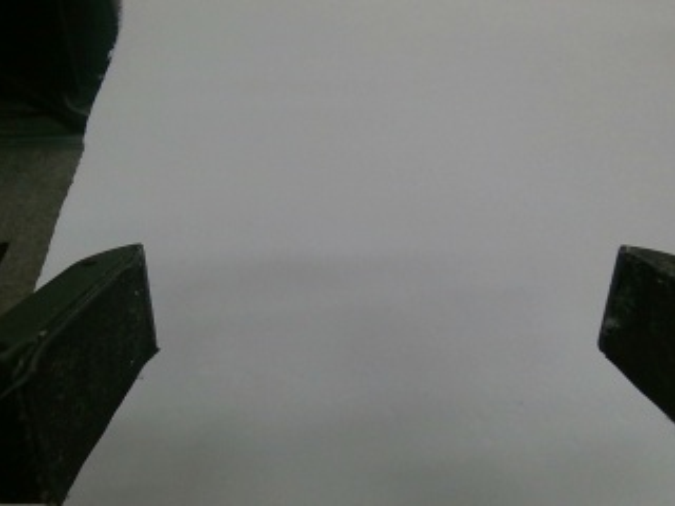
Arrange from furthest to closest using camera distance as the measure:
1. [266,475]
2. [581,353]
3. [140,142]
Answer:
[140,142] → [581,353] → [266,475]

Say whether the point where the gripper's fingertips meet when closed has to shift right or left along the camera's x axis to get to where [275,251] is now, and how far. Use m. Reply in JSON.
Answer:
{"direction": "left", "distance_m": 0.033}

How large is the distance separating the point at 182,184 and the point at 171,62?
0.104 m

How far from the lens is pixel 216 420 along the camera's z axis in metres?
0.138

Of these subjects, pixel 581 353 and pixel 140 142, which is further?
pixel 140 142

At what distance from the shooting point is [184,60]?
263 mm

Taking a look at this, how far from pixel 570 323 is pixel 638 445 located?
1.76 inches

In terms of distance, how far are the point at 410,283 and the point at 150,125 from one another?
150mm

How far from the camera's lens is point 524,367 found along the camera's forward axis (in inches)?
6.32

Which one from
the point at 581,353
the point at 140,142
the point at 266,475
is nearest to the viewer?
the point at 266,475

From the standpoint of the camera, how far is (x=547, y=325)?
0.566 ft

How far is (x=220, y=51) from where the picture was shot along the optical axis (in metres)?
0.274

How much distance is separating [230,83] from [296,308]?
15.1 centimetres

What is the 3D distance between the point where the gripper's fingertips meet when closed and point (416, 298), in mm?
67

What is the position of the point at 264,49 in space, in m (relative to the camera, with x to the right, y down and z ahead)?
(-0.045, -0.126, 0.280)

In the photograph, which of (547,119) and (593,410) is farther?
(547,119)

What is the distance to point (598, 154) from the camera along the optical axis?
0.242m

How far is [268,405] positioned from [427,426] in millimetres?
50

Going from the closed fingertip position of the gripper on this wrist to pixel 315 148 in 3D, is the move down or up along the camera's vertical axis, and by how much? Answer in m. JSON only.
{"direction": "up", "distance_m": 0.058}

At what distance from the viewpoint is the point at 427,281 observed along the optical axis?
18.0 cm

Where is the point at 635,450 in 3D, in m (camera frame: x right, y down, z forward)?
(0.095, 0.063, 0.146)

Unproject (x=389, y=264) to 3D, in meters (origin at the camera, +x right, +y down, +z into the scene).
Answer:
(0.020, 0.005, 0.183)

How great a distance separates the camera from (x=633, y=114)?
0.890 ft

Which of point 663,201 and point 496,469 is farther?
point 663,201

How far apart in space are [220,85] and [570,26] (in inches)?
10.52

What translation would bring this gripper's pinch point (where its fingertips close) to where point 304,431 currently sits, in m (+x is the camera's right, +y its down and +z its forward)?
(-0.018, 0.048, 0.026)

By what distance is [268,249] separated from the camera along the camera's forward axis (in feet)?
0.596
